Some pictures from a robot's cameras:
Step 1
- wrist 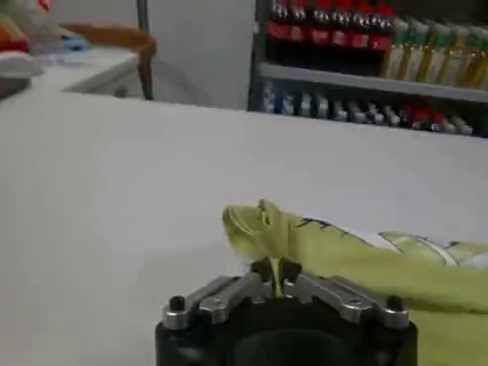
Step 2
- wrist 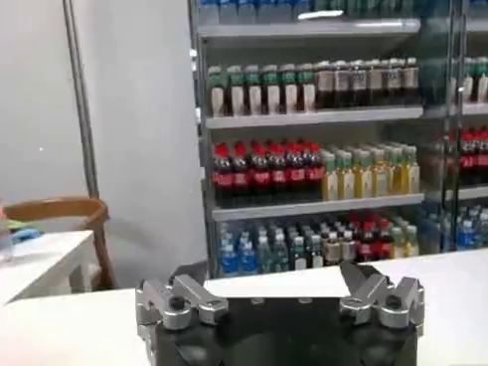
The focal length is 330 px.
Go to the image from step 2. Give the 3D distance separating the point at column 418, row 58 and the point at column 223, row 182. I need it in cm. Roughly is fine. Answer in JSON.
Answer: {"result_cm": 96}
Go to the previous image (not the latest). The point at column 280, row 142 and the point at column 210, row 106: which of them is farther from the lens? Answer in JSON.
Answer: {"result": "point at column 210, row 106"}
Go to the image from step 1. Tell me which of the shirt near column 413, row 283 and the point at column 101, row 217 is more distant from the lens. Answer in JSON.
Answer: {"result": "point at column 101, row 217"}
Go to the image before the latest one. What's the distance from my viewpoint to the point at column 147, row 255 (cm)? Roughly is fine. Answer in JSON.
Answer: {"result_cm": 27}
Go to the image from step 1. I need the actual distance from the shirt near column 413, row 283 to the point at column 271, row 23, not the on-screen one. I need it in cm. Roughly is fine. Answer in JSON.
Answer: {"result_cm": 115}
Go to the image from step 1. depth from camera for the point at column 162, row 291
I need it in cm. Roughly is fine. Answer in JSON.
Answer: {"result_cm": 24}
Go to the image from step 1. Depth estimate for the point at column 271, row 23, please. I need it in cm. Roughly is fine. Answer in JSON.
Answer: {"result_cm": 119}
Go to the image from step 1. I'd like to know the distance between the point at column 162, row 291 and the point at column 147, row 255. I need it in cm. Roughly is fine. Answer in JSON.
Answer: {"result_cm": 4}
